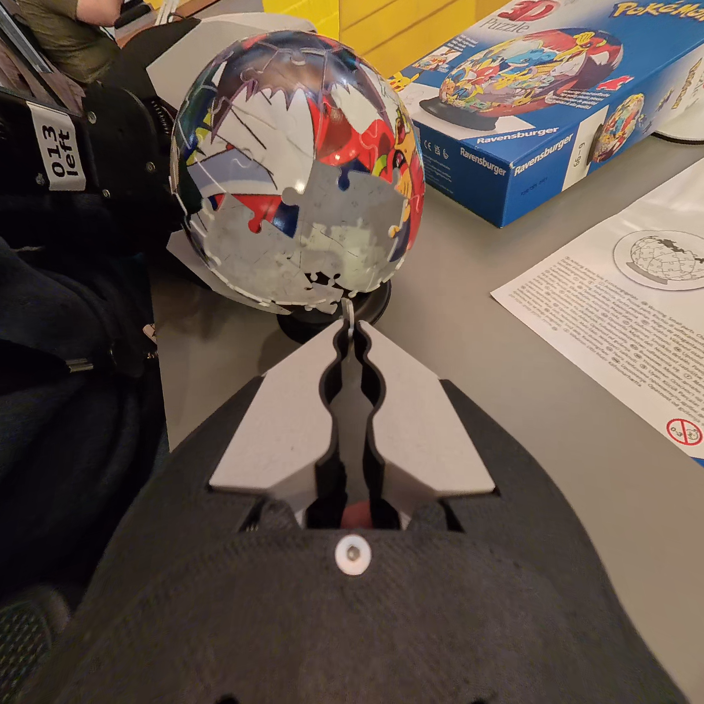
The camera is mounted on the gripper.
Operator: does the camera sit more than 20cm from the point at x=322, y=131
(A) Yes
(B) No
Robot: B
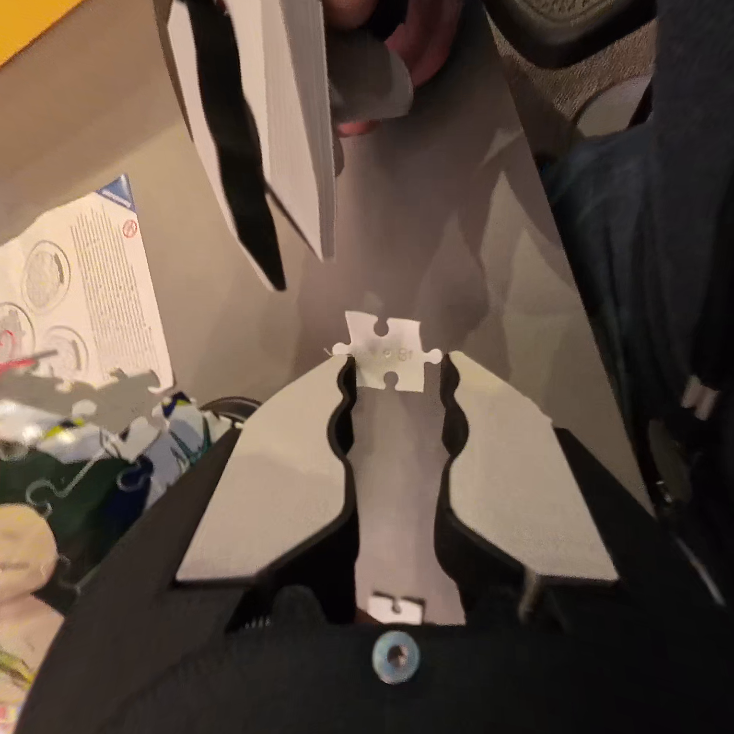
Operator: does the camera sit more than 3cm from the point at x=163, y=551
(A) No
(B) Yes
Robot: B
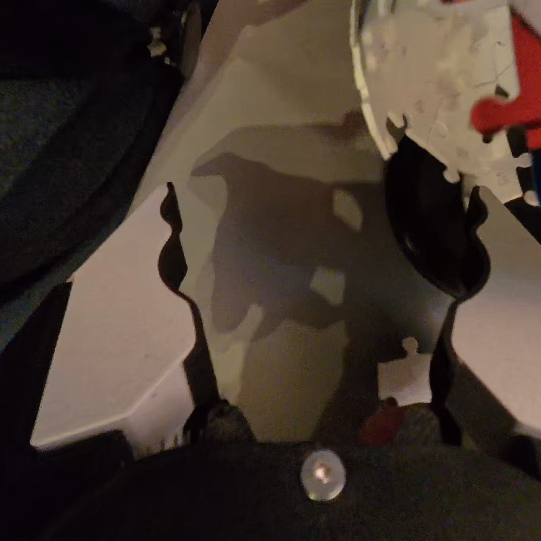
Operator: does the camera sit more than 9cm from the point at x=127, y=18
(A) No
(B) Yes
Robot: B
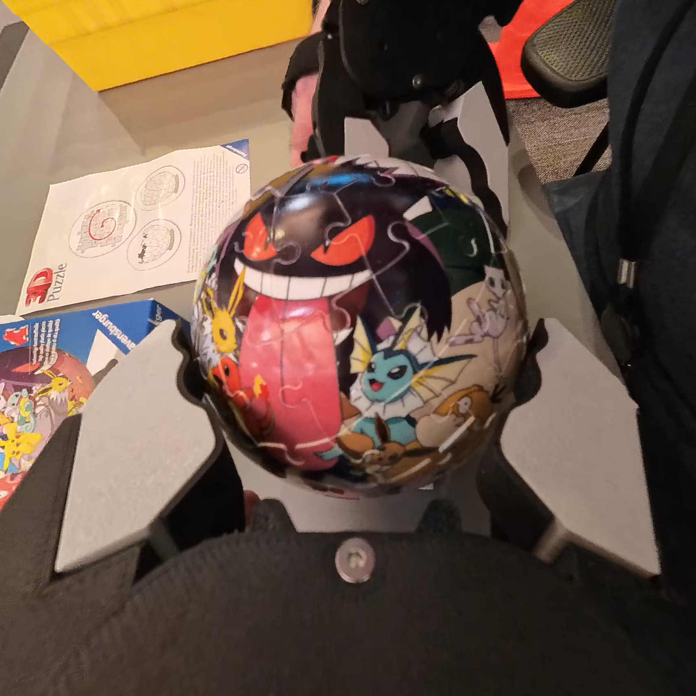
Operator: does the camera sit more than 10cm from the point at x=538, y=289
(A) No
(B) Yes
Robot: B
